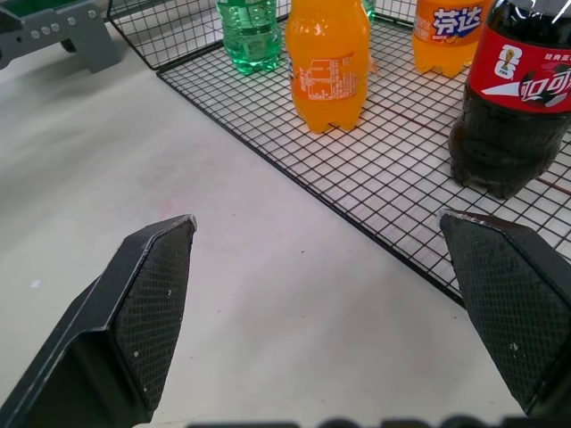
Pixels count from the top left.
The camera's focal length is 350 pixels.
The camera is separated from the spot at (546,268) by 6.5 centimeters.
The distance between the lens and the spot at (285,252) is 23.0 centimeters.
The spot at (420,280) appears at a camera distance of 20.5 centimeters.
The spot at (211,210) sits 26.4 centimeters from the camera.
The depth of the spot at (83,221) is 27.4 centimeters.
The spot at (180,202) lies at roughly 27.5 centimeters from the camera.
The Euclidean distance from the spot at (285,252) to the spot at (105,282) measures 16.7 centimeters.
